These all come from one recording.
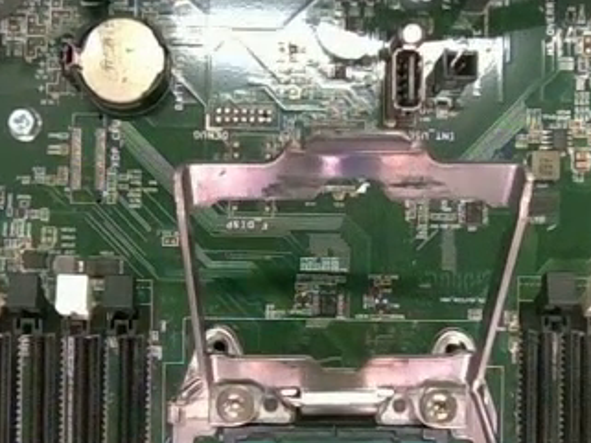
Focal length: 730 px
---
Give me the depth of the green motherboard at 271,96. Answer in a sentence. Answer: Its depth is about 17.8cm.
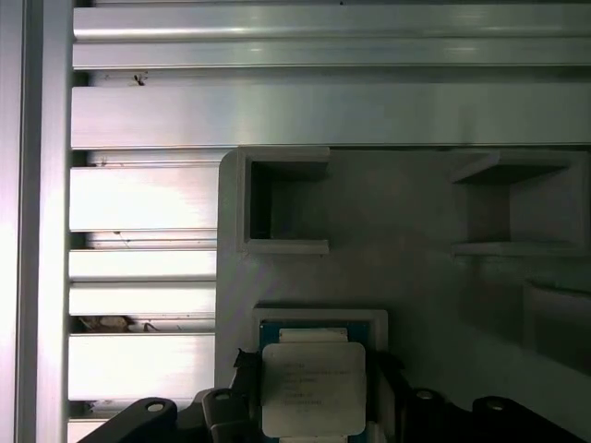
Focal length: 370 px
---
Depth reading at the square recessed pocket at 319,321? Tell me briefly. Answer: About 15.5cm from the camera.
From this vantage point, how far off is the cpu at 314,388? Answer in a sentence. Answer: I'd estimate 14.8cm.
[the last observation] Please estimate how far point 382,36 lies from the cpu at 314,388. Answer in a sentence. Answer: It comes to 16.7cm.
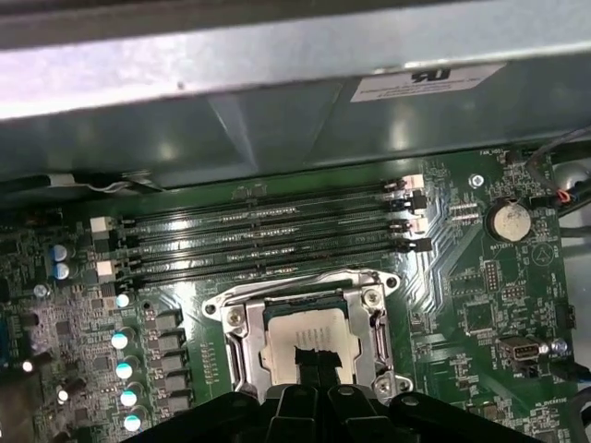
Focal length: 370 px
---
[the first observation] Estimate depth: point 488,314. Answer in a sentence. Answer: Its depth is about 17.2cm.
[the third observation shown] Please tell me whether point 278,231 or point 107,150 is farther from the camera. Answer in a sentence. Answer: Point 278,231 is the more distant one.
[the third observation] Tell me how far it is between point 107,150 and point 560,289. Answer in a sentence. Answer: It comes to 23.0cm.
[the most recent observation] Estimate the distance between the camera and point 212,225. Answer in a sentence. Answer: I'd say 18.7cm.
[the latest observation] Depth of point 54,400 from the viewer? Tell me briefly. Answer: Somewhere near 18.6cm.
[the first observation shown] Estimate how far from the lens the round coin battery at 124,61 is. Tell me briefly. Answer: 17.2cm from the camera.
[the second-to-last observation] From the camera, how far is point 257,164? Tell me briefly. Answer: Estimated at 13.8cm.
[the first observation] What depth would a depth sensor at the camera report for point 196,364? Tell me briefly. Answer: Close to 16.9cm.
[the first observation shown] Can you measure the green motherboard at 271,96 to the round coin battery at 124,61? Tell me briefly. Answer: Approximately 3.5cm.
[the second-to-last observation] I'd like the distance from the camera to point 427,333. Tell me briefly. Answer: About 16.7cm.
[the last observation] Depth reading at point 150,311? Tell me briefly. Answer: About 18.7cm from the camera.
